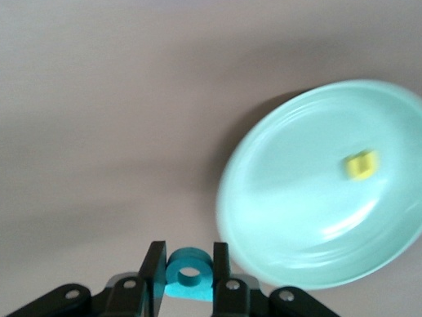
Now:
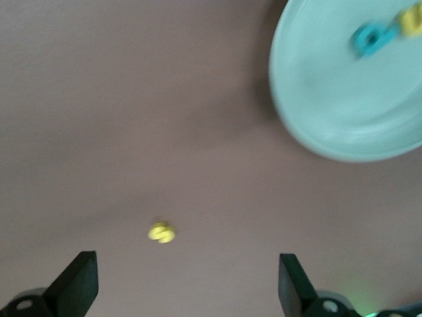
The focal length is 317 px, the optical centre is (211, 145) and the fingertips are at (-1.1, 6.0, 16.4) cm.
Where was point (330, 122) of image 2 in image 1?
[274, 244]
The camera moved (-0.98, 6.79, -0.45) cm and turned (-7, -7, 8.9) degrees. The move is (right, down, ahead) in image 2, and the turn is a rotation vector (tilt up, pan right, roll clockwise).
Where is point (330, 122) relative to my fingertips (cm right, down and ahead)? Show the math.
Match in image 1: (274, 244)
Lens distortion: small
Without the rotation = (274, 244) rotated by (7, 7, -8.9) degrees = (325, 192)
Shift in y = 192 − 122 = 70 px
Pixels from centre = 192 − 145 = 47 px
Depth = (focal length × move down − pixels from centre × move ahead) ÷ shift = (317 × 6.79 − 47 × (-0.45)) ÷ 70 = (2152.43 − (-21.15)) ÷ 70 = 2173.58 ÷ 70 = 31.1 cm
Right of the camera = (x − centre x) × depth ÷ focal length = (330 − 211) × 31.1 ÷ 317 = 11.7 cm
Down from the camera = (y − centre y) × depth ÷ focal length = (122 − 145) × 31.1 ÷ 317 = -2.3 cm
Offset = (right, down, depth) − fingertips = (11.7, -2.3, 31.1) − (-1.1, 6.0, 16.4) = (12.8, -8.3, 14.7) cm
Between the fingers? no
